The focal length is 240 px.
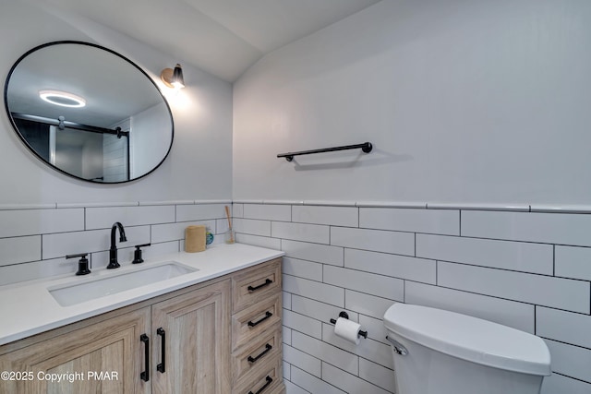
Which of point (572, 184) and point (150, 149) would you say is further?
point (150, 149)

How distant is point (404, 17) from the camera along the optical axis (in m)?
1.06

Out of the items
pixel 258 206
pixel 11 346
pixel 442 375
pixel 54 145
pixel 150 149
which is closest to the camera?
pixel 11 346

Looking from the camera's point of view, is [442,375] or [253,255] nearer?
[442,375]

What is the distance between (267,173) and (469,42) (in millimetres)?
1160

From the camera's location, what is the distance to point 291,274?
141 centimetres

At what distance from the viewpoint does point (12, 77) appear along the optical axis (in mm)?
923

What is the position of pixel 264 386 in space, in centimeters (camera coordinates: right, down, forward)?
(-17, 106, 131)

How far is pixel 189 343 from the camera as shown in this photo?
3.14ft

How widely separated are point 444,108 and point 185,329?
4.56 feet

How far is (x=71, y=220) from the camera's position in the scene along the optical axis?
1.05 metres

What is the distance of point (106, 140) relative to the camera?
3.84 feet

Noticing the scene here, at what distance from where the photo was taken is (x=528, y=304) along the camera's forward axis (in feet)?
2.71

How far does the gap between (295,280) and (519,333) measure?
3.17 feet

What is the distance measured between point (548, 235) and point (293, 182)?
1.09 m

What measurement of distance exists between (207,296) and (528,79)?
1.48 m

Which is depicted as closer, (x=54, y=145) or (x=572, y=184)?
(x=572, y=184)

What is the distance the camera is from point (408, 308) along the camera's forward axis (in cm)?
94

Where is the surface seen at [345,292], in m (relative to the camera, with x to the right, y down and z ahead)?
(0.26, 0.50, 1.22)

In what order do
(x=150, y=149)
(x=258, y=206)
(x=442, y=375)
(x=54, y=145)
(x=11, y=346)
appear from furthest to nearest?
(x=258, y=206)
(x=150, y=149)
(x=54, y=145)
(x=442, y=375)
(x=11, y=346)

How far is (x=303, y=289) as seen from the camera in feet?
4.47

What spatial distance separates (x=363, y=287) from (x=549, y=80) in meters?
1.06

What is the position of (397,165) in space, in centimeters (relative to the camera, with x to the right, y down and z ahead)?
(47, -14, 108)
